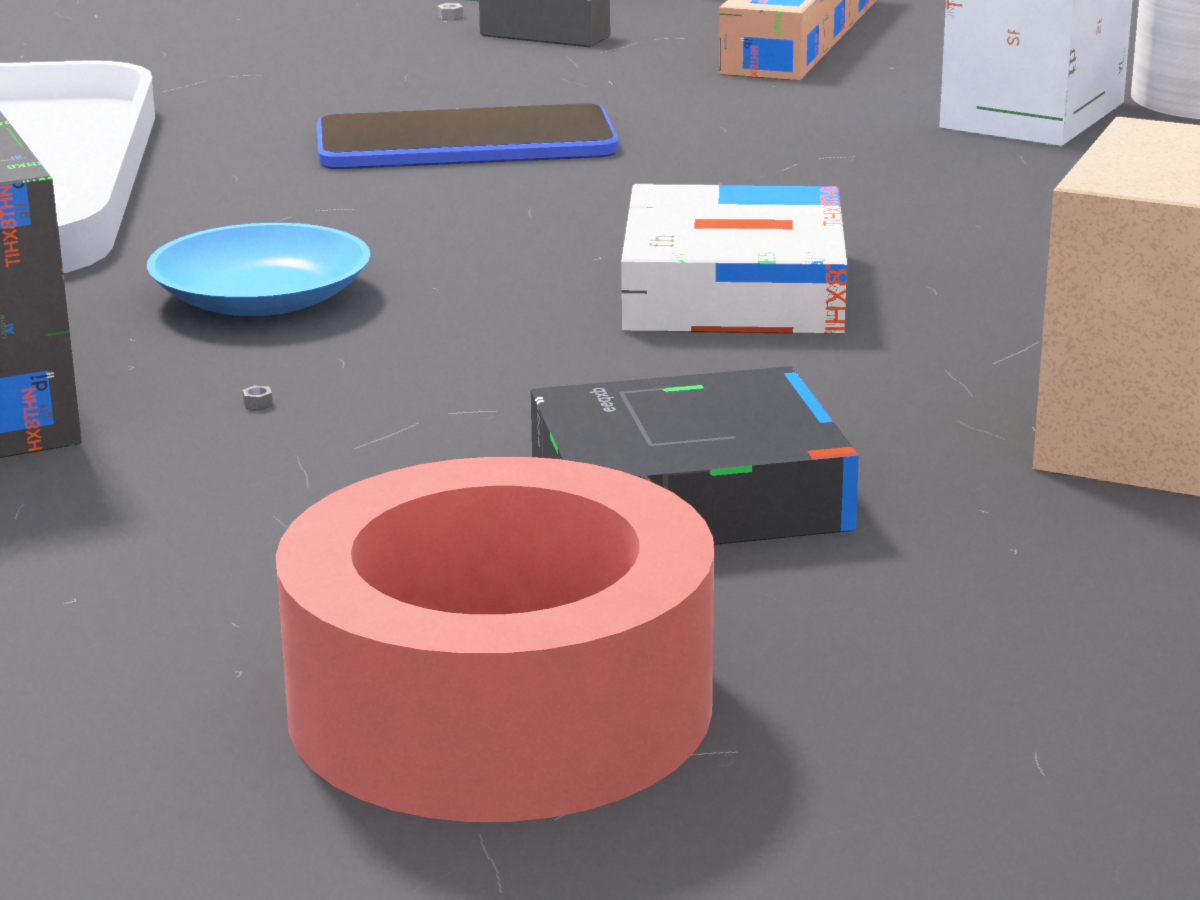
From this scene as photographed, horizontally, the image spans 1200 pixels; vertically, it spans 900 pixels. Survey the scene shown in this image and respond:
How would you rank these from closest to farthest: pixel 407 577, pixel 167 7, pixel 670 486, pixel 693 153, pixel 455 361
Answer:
1. pixel 407 577
2. pixel 670 486
3. pixel 455 361
4. pixel 693 153
5. pixel 167 7

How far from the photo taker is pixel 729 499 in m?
0.71

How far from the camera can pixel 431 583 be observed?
65.1 centimetres

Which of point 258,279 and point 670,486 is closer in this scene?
point 670,486

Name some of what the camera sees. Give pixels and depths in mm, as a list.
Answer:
- box (713,447): 719 mm

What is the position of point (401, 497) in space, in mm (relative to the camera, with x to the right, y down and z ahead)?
(-55, 13, 639)

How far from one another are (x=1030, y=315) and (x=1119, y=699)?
0.963 ft

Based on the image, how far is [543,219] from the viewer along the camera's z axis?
1008 mm

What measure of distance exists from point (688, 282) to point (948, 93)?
0.30 meters

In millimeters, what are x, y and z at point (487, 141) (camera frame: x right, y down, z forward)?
(-53, -145, 1088)

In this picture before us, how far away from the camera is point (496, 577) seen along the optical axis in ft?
2.15

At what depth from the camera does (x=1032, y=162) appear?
3.537 ft

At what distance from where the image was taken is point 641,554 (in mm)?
605

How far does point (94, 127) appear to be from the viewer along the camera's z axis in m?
1.13

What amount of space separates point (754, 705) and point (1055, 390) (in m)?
0.18

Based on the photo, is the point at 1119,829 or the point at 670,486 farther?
the point at 670,486

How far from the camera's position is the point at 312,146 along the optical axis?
1111 mm

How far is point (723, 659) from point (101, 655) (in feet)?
0.58
